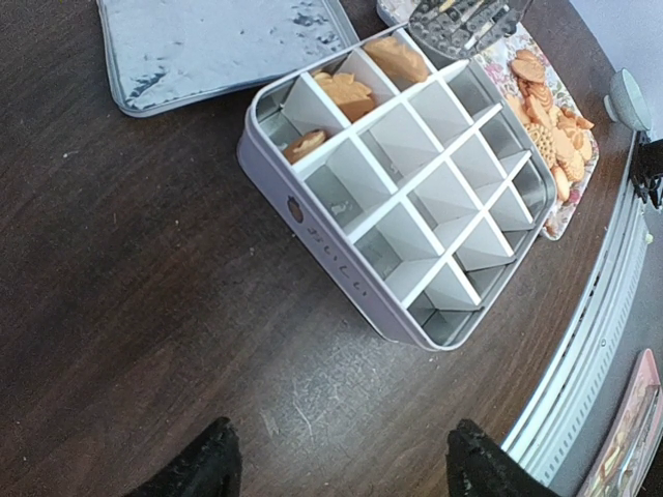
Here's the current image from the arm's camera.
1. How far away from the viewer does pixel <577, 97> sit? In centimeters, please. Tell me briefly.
From the viewpoint of this photo, pixel <577, 97> is 39.1 centimeters away.
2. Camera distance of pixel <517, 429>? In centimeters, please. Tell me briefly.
Relative to the camera, pixel <517, 429> sits at a depth of 28.5 centimeters.
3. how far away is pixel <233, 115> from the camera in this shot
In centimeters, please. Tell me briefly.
Along the camera's viewing axis, pixel <233, 115> is 21.1 centimeters out.
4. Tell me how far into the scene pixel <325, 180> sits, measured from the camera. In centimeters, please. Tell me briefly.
In camera coordinates, pixel <325, 180> has a depth of 22.4 centimeters.
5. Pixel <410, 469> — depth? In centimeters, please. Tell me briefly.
Pixel <410, 469> appears at a camera distance of 23.8 centimeters.
